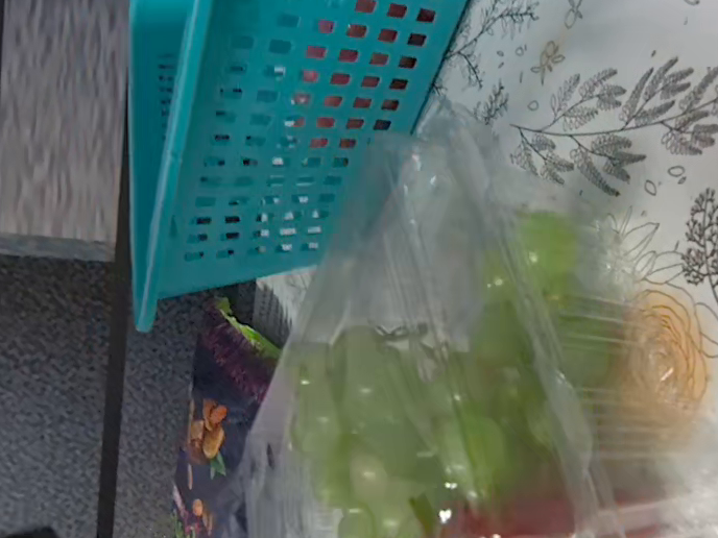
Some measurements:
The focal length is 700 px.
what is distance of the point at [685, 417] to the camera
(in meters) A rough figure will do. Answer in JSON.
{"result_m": 0.17}
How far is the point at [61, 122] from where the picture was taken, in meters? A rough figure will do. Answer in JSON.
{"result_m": 0.63}
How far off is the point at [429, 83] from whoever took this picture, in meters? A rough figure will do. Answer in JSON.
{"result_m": 0.31}
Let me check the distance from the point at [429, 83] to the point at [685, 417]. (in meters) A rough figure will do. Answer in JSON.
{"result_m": 0.19}
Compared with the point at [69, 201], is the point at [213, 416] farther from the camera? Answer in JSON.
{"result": false}
